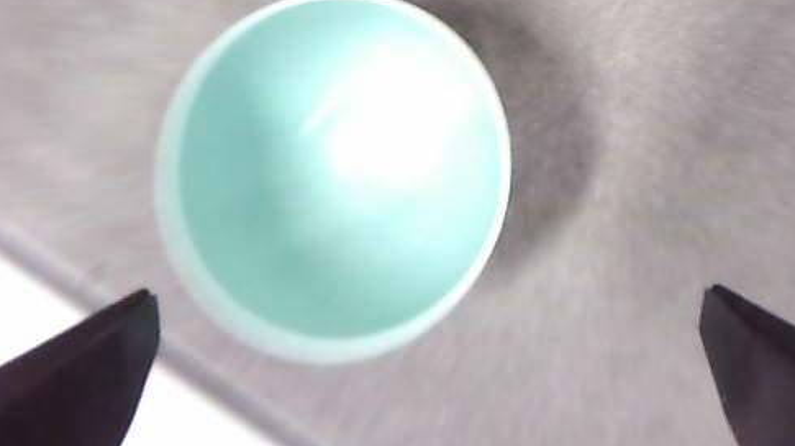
Prompt: Is the teal bowl at <336, 172> inside 0.072 meters of the manipulator's finger tips? Return a boolean.
Response: False

